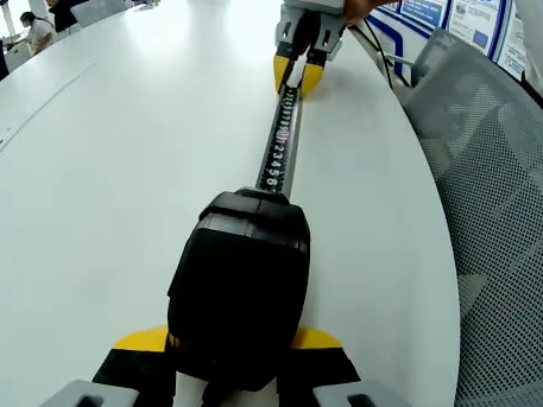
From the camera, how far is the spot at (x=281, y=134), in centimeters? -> approximately 24 cm
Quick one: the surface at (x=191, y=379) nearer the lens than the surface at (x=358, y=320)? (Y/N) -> Y
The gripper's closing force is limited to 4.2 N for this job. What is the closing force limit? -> The closing force limit is 4.2 N.
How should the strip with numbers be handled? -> Hold its end firmly and pull or release it slowly so it doesn't bend or snap back.
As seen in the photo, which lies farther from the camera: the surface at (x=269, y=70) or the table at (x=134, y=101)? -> the surface at (x=269, y=70)
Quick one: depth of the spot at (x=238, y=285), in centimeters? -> approximately 7 cm
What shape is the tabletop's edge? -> Curved and rounded
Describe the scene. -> Two grippers with yellow-tipped fingers are at work over a white table, with a black tape measure in the near one and the end of its extended tape at the far one. A grey mesh chair stands to the right, and people are partly visible in the background at the upper left.
